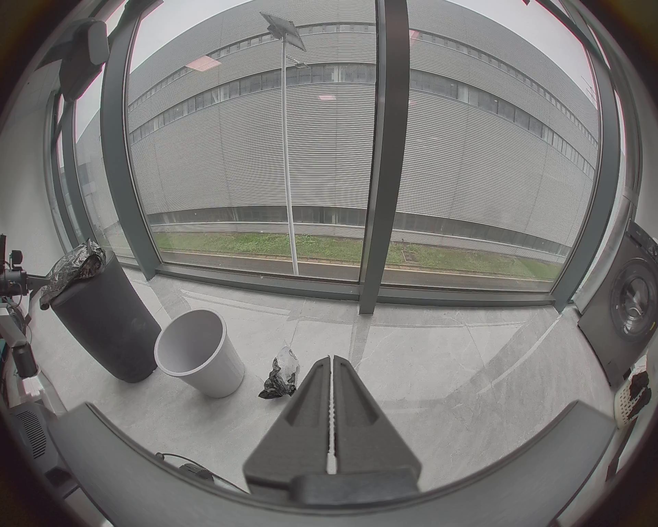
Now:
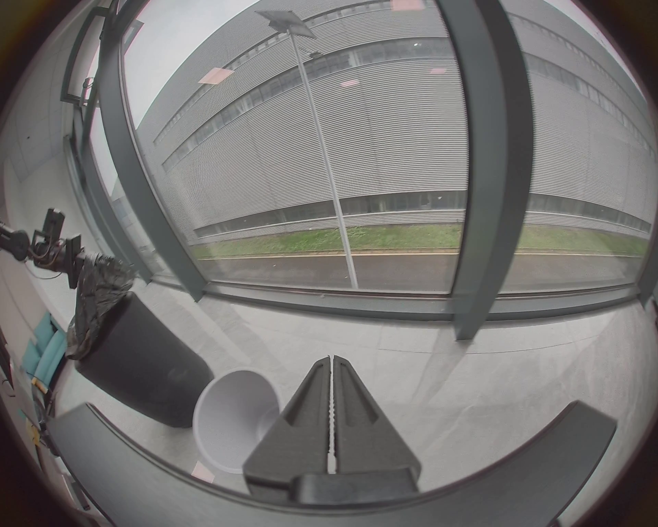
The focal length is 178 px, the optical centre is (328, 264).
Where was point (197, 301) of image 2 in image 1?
[149, 279]
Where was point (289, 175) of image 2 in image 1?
[249, 181]
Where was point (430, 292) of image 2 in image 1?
[345, 280]
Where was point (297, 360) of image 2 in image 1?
[236, 324]
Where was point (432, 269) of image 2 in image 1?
[343, 261]
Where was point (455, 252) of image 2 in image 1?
[360, 249]
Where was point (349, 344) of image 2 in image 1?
[277, 314]
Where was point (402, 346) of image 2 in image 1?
[318, 315]
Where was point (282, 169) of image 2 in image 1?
[244, 175]
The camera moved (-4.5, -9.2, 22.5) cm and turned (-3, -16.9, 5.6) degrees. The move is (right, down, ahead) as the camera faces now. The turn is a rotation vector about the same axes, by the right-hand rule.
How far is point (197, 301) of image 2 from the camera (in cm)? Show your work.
Same point in image 1: (149, 279)
Lens distortion: too large to triangulate
Depth by eye ≈ 103.4 cm
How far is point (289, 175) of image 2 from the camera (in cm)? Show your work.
Same point in image 1: (249, 181)
Lens distortion: too large to triangulate
Depth by eye ≈ 50.9 cm
